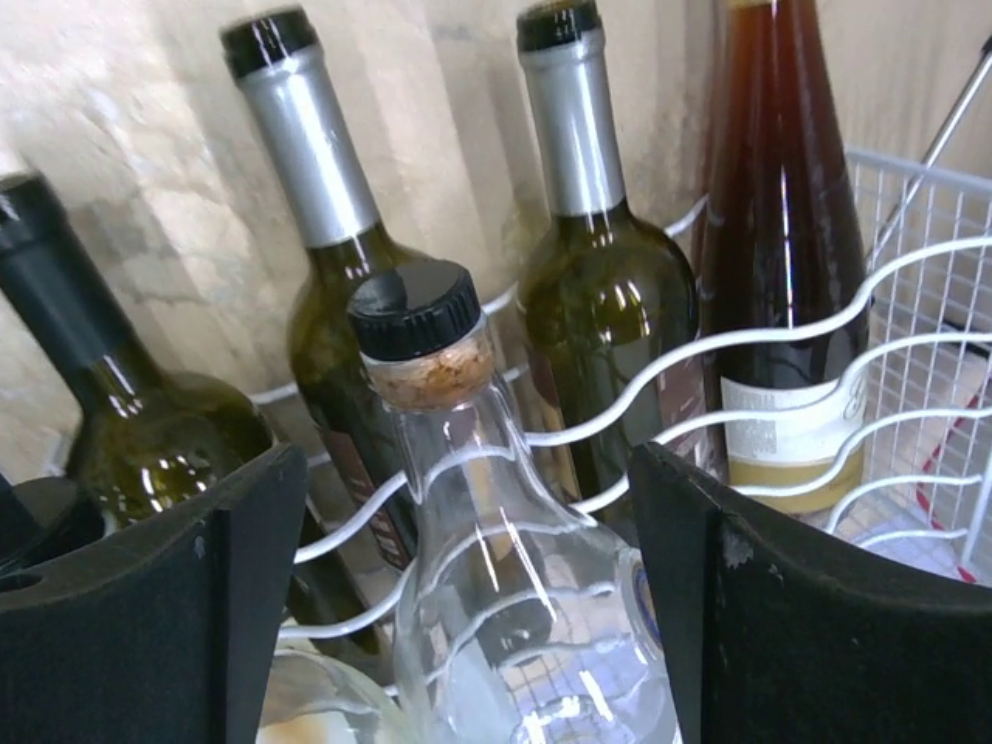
> Measuring the gap starting at the gripper and ending at the gold-capped wine bottle seen at (x=783, y=241), which direction would the ruler point, from the camera's view, right or left?
right
> If this photo were rotated 180 degrees, would the white wine rack seen at (x=933, y=499) end up right of centre?
no
> If a hook dragged the small white label seen at (x=802, y=440) horizontally until it lined up with the picture's centre, would it move right or left?
left
